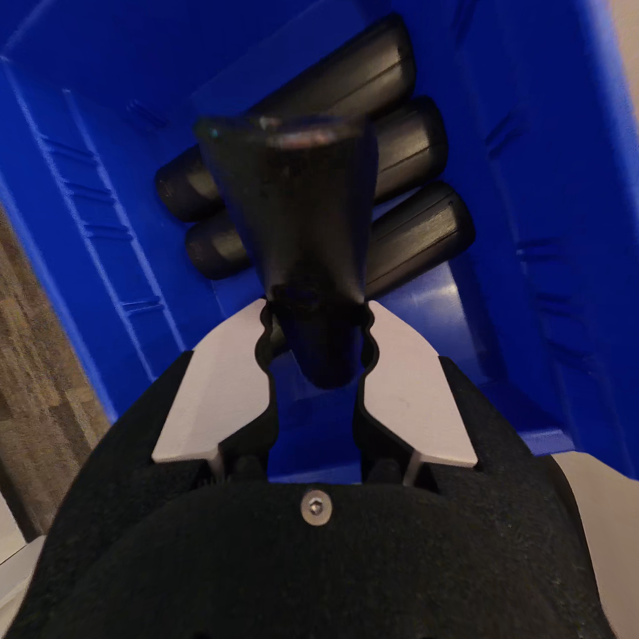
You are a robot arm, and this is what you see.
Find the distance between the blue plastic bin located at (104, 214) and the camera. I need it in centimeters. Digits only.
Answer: 15.7
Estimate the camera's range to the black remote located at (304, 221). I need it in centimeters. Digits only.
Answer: 6.7
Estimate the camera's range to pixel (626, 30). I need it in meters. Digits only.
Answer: 0.134
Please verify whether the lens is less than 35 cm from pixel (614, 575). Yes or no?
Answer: Yes
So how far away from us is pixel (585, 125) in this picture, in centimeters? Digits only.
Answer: 7.4
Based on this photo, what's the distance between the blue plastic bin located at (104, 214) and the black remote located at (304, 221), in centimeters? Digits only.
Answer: 15.7
